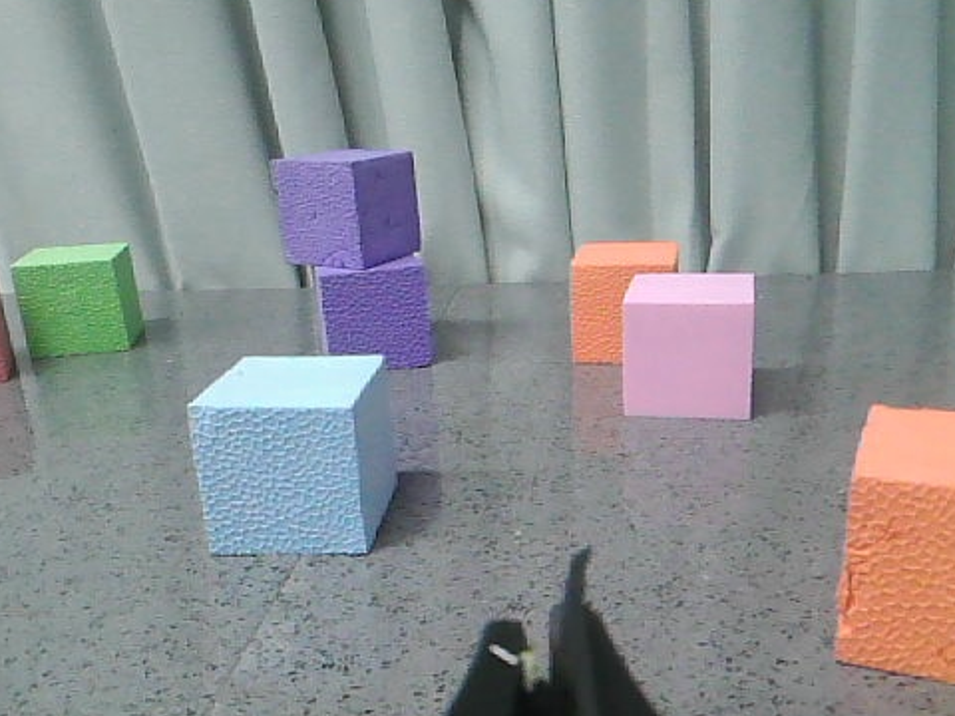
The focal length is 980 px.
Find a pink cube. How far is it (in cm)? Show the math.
Location: (685, 323)
Edges: (688, 275), (688, 416)
Span in the image = 416 - 275 = 141 px
Physical span ~ 7.3 cm
Depth = focal length * physical span / span in the image = 980 * 7.3 / 141 = 50.7 cm
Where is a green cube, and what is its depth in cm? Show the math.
Location: (76, 289)
Edges: (73, 247), (82, 352)
Span in the image = sqrt((82 - 73)**2 + (352 - 247)**2) = 105 px
Physical span ~ 6.7 cm
Depth = focal length * physical span / span in the image = 980 * 6.7 / 105 = 62.5 cm
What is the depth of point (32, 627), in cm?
32.8
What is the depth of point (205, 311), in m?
0.724
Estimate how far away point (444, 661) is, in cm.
29.9
